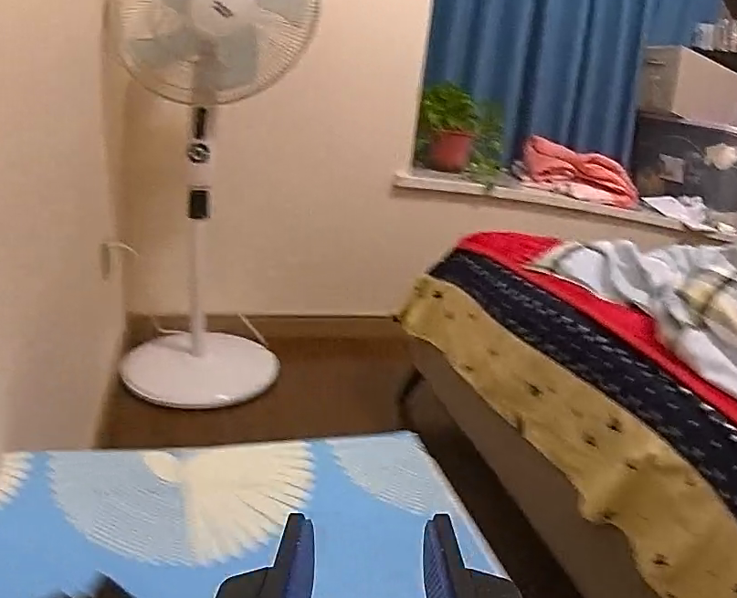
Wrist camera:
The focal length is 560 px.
closer one? the point at (489, 247) / the blue table @ (188, 516) The blue table @ (188, 516).
How far away does the standing fan sit from the point where this was shot, in feet? 3.9 ft.
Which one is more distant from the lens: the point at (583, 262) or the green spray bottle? No green spray bottle in this image.
